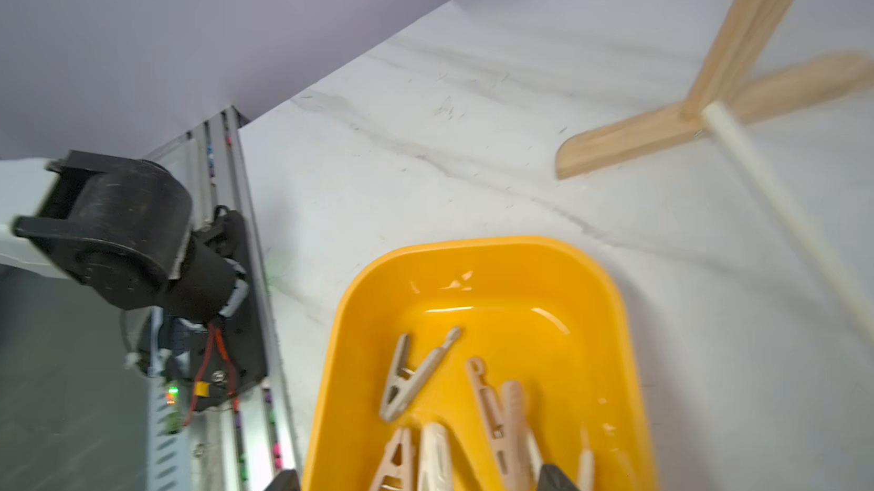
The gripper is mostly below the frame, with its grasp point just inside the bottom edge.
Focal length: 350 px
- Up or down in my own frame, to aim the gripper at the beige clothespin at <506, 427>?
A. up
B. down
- B. down
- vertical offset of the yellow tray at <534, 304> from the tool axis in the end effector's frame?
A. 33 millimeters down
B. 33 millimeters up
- A. 33 millimeters down
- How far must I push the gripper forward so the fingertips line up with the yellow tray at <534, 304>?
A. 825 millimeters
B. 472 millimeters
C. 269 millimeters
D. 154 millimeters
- D. 154 millimeters
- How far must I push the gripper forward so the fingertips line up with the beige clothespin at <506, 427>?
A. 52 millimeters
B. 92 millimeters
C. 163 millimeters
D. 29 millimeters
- B. 92 millimeters
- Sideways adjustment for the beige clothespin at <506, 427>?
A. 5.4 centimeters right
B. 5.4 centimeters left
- A. 5.4 centimeters right
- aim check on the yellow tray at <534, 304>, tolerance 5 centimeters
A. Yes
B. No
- B. No
